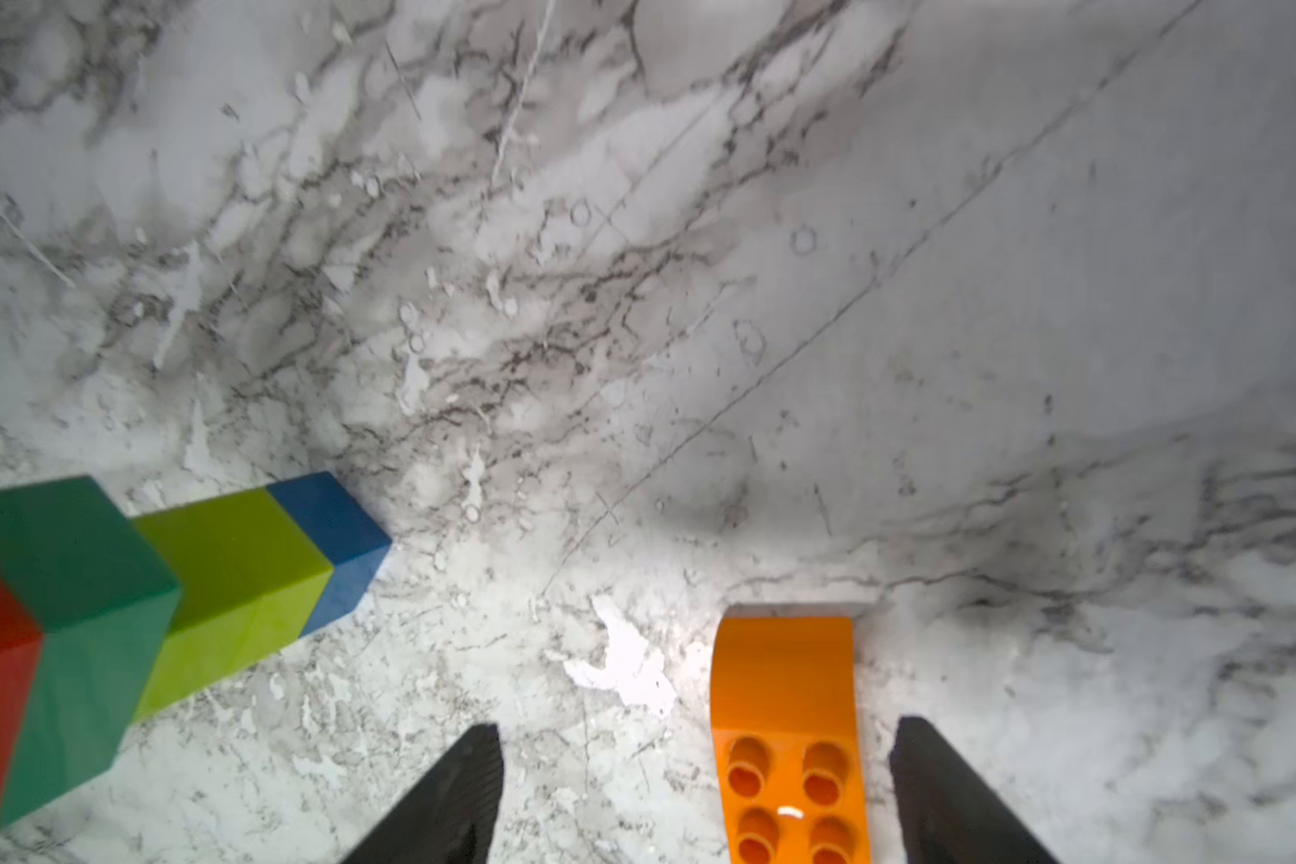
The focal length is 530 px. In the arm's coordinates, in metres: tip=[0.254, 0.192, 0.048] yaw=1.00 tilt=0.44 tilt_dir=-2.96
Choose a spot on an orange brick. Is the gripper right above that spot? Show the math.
Orange brick: pixel (784, 661)
Where the gripper would land: (732, 680)
Gap right in the image ≈ 0.011 m
Gap up in the image ≈ 0.003 m
Image right, in the arm's axes = (cos(yaw), sin(yaw)) = (cos(1.00), sin(1.00)) = (0.540, 0.841)
Image up, in the arm's axes = (-sin(yaw), cos(yaw)) = (-0.841, 0.540)
Move = gap right · image right + gap up · image up = 0.011 · (0.540, 0.841) + 0.003 · (-0.841, 0.540) = (0.003, 0.011) m
New position = tip + move = (0.254, 0.192) + (0.003, 0.011) = (0.257, 0.203) m
Length of the move = √(0.003² + 0.011²) = 0.011 m
Lined up (within 0.02 m)? 0.011 < 0.02, so yes
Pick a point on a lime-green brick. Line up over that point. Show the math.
Lime-green brick: pixel (253, 572)
Where the gripper would land: (732, 680)
Gap right in the image ≈ -0.119 m
Gap up in the image ≈ 0.016 m
Image right, in the arm's axes = (cos(yaw), sin(yaw)) = (cos(1.00), sin(1.00)) = (0.540, 0.841)
Image up, in the arm's axes = (-sin(yaw), cos(yaw)) = (-0.841, 0.540)
Move = gap right · image right + gap up · image up = -0.119 · (0.540, 0.841) + 0.016 · (-0.841, 0.540) = (-0.078, -0.091) m
New position = tip + move = (0.254, 0.192) + (-0.078, -0.091) = (0.176, 0.101) m
Length of the move = √((-0.078)² + (-0.091)²) = 0.120 m
Lined up before moving (within 0.02 m)? 0.120 ≥ 0.02, so no
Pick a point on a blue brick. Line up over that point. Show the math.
Blue brick: pixel (316, 503)
Where the gripper would land: (732, 680)
Gap right in the image ≈ -0.129 m
Gap up in the image ≈ 0.027 m
Image right, in the arm's axes = (cos(yaw), sin(yaw)) = (cos(1.00), sin(1.00)) = (0.540, 0.841)
Image up, in the arm's axes = (-sin(yaw), cos(yaw)) = (-0.841, 0.540)
Move = gap right · image right + gap up · image up = -0.129 · (0.540, 0.841) + 0.027 · (-0.841, 0.540) = (-0.092, -0.094) m
New position = tip + move = (0.254, 0.192) + (-0.092, -0.094) = (0.162, 0.098) m
Length of the move = √((-0.092)² + (-0.094)²) = 0.132 m
Lined up before moving (within 0.02 m)? 0.132 ≥ 0.02, so no
